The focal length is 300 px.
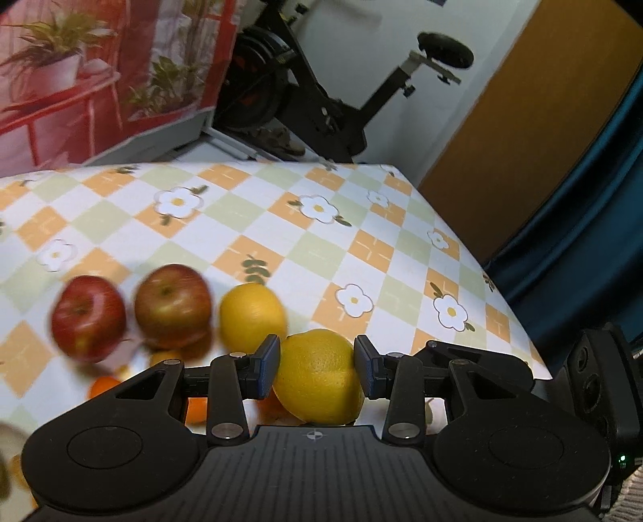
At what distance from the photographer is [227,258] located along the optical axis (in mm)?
296

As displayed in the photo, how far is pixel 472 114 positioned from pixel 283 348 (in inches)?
29.66

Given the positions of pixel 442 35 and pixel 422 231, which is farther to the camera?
pixel 442 35

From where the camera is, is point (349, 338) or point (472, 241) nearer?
point (349, 338)

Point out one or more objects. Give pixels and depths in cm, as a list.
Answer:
- checked tablecloth (281, 225): 35.3 cm

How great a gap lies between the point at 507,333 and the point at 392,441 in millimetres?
420

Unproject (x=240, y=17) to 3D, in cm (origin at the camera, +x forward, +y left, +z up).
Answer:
(79.0, 27.9, 94.0)

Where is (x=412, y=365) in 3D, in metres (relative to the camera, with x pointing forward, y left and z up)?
(0.100, -0.034, -0.033)

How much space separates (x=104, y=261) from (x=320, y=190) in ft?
0.99

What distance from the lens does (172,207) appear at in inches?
12.27

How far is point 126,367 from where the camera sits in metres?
0.19

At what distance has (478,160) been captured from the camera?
67.3 cm

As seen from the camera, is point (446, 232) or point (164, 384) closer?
point (164, 384)

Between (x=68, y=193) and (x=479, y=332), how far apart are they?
55.6cm

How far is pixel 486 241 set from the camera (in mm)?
795

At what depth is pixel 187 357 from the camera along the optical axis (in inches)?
8.65

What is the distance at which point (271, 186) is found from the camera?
0.39 metres

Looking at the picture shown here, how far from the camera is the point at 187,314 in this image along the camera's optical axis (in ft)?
0.64
